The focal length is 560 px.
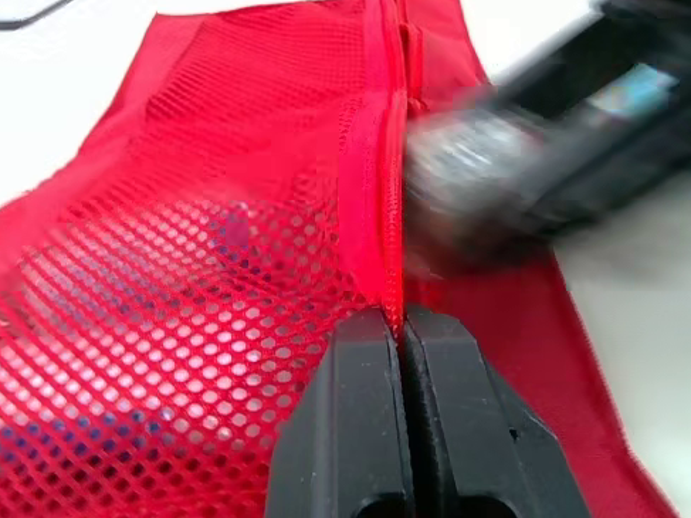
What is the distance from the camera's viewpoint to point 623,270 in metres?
0.146

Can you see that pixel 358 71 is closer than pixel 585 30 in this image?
No

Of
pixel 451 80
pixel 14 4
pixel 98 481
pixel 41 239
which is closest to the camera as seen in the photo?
pixel 98 481

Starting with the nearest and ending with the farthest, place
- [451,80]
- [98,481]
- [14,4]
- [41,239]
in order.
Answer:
[98,481], [41,239], [451,80], [14,4]

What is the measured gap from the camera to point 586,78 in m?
0.160

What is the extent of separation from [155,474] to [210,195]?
76 millimetres

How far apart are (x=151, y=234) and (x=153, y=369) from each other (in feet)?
0.137

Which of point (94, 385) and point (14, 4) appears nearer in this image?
point (94, 385)

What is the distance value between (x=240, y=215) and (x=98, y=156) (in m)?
0.089

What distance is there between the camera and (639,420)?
11.7 centimetres

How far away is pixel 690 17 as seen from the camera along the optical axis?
0.406 feet

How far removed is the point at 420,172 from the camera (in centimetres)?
12.9

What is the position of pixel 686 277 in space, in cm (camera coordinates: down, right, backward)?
(0.5, 8.9, -14.3)

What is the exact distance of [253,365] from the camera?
115 mm

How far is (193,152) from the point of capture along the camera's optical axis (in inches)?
7.26

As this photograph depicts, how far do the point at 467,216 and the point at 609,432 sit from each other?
0.055 m

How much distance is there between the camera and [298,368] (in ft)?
0.367

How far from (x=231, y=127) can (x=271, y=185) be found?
59 millimetres

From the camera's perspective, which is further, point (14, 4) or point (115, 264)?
point (14, 4)

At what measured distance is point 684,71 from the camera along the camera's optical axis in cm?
12.2

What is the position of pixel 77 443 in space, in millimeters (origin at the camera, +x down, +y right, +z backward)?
(38, -55, -112)

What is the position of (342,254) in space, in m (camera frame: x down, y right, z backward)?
(-0.001, -0.001, -0.121)

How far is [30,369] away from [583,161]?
13.4cm
